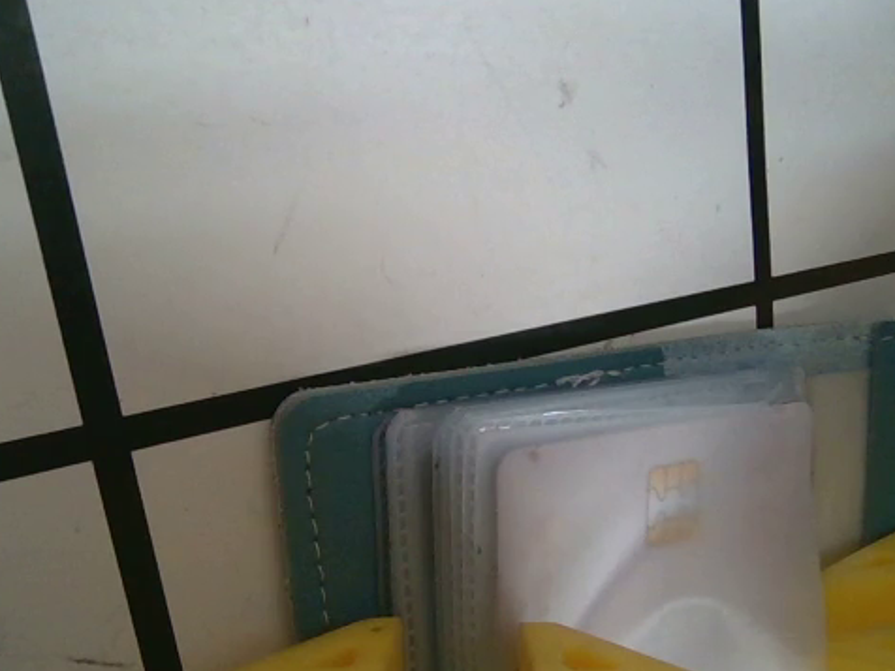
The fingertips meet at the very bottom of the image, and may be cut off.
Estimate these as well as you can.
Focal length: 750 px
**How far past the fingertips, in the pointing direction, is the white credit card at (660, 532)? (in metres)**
Approx. 0.012 m.

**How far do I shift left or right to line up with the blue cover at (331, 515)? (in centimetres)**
Roughly 1.6 cm left.

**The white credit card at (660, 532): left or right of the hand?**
right

